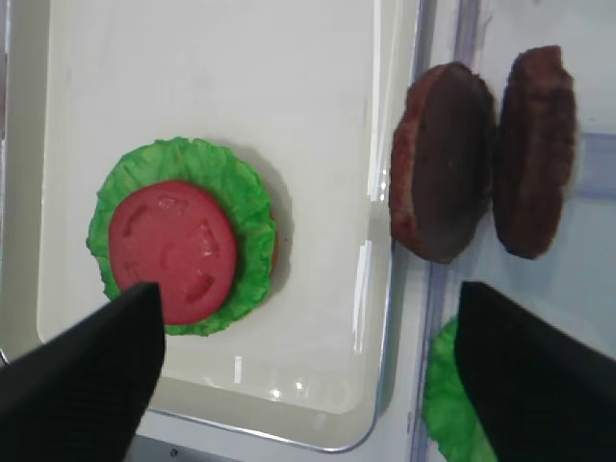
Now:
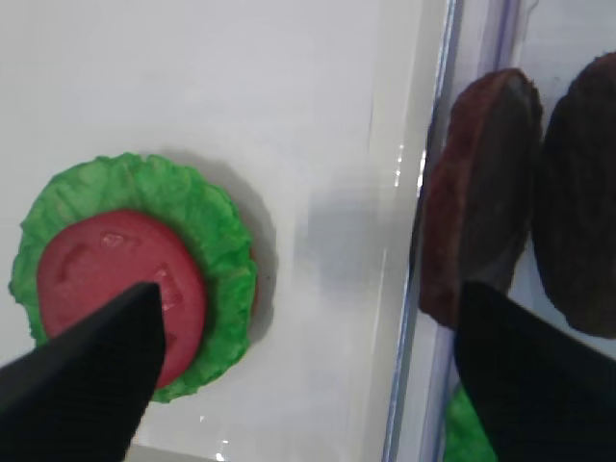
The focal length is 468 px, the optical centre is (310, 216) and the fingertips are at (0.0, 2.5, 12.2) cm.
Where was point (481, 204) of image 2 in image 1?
[431, 156]
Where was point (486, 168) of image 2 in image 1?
[434, 130]
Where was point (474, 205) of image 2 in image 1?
[425, 155]
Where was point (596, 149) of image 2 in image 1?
[519, 118]
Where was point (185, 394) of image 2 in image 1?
[220, 329]
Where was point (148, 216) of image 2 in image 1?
[193, 185]
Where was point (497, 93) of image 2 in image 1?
[439, 77]
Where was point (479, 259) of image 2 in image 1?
[436, 202]
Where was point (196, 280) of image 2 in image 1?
[229, 234]
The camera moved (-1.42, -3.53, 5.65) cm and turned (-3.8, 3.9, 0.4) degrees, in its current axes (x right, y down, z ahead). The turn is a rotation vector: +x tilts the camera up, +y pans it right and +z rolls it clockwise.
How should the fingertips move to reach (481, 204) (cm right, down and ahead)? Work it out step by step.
In image 1: (431, 156)
Lens distortion: small
Without the rotation = (431, 156) rotated by (3.8, -3.9, -0.4) degrees = (398, 125)
Shift in x = 398 - 481 = -83 px
Pixels from centre = 398 - 310 = 88 px
Depth = (focal length * move right - pixels from centre * move ahead) / shift = (468 * (-1.42) - 88 * 5.65) / (-83) = (-664.56 - 497.2) / (-83) = -1161.76 / (-83) = 14.0 cm
Right of the camera = (x - centre x) * depth / focal length = (481 - 310) * 14.0 / 468 = 5.1 cm
Down from the camera = (y - centre y) * depth / focal length = (204 - 216) * 14.0 / 468 = -0.4 cm
From the fingertips = (right, down, depth) - fingertips = (5.1, -0.4, 14.0) - (0.0, 2.5, 12.2) = (5.1, -2.9, 1.8) cm
Would closing now pinch that exact spot? no
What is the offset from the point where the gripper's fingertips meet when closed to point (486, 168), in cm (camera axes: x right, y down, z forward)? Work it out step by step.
In image 1: (434, 130)
Lens distortion: small
Without the rotation = (434, 130) rotated by (3.8, -3.9, -0.4) degrees = (401, 98)
Shift in x = 401 - 486 = -85 px
Pixels from centre = 401 - 310 = 91 px
Depth = (focal length * move right - pixels from centre * move ahead) / shift = (468 * (-1.42) - 91 * 5.65) / (-85) = (-664.56 - 514.15) / (-85) = -1178.71 / (-85) = 13.9 cm
Right of the camera = (x - centre x) * depth / focal length = (486 - 310) * 13.9 / 468 = 5.2 cm
Down from the camera = (y - centre y) * depth / focal length = (168 - 216) * 13.9 / 468 = -1.4 cm
From the fingertips = (right, down, depth) - fingertips = (5.2, -1.4, 13.9) - (0.0, 2.5, 12.2) = (5.2, -3.9, 1.7) cm
Would closing now pinch that exact spot? no
